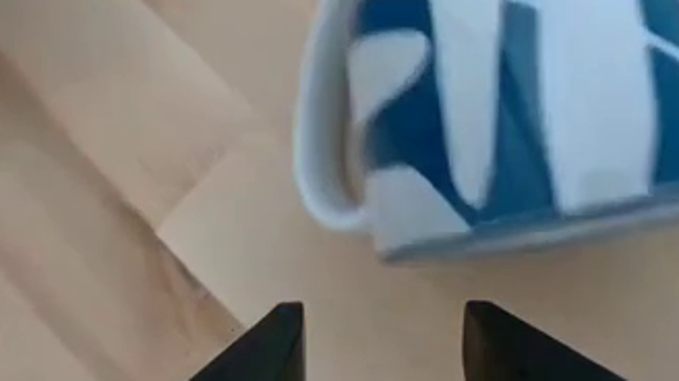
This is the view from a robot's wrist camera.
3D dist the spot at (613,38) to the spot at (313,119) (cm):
10.1
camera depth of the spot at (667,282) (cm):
16.1
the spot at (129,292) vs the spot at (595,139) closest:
spot at (595,139)
